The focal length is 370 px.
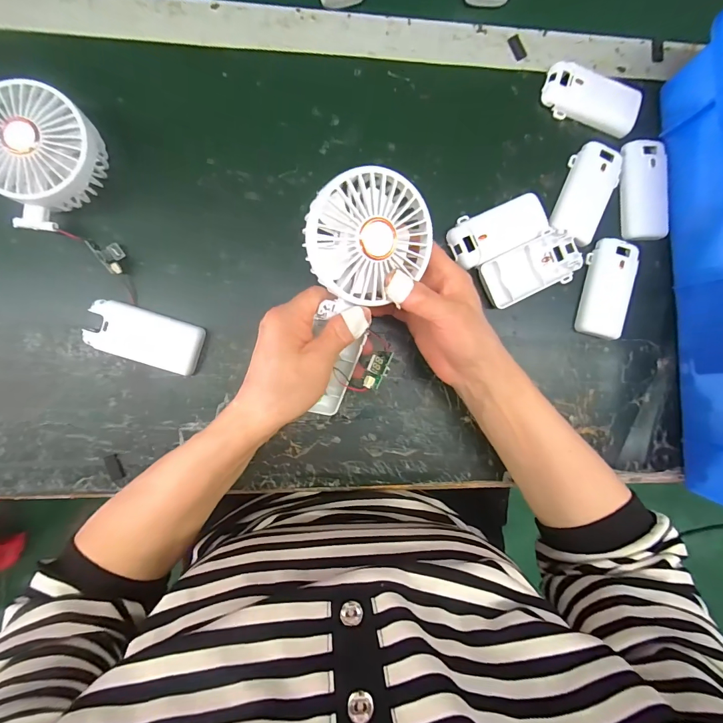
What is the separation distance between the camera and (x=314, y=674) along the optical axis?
0.585 feet

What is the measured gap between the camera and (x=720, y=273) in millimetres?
316

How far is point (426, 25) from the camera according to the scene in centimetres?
34.9

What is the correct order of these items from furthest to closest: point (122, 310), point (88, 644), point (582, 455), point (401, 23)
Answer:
point (401, 23) → point (122, 310) → point (582, 455) → point (88, 644)

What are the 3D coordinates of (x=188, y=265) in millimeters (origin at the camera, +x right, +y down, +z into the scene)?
(-153, -84, 328)

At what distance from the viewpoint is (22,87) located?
27.4 centimetres

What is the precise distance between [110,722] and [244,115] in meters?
0.417

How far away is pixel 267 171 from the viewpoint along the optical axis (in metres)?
0.336

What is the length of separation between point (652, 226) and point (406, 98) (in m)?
0.269

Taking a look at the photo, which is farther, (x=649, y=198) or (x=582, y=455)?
(x=649, y=198)

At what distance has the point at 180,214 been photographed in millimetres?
325

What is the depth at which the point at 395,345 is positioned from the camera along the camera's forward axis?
1.135 ft

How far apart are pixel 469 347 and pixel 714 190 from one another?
0.892 feet

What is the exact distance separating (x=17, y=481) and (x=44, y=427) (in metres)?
0.051

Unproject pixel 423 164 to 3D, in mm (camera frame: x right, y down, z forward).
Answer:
(58, -184, 349)

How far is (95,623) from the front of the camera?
9.28 inches

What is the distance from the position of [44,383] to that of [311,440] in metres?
0.235

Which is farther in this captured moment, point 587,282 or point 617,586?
point 587,282

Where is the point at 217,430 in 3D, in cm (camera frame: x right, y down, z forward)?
(-9.6, 4.6, 24.7)

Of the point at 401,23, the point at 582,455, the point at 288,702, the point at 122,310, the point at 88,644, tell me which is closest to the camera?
the point at 288,702

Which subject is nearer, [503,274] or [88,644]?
[88,644]

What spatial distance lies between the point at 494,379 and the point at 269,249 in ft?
0.729

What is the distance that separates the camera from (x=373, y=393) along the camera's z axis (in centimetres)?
34.5
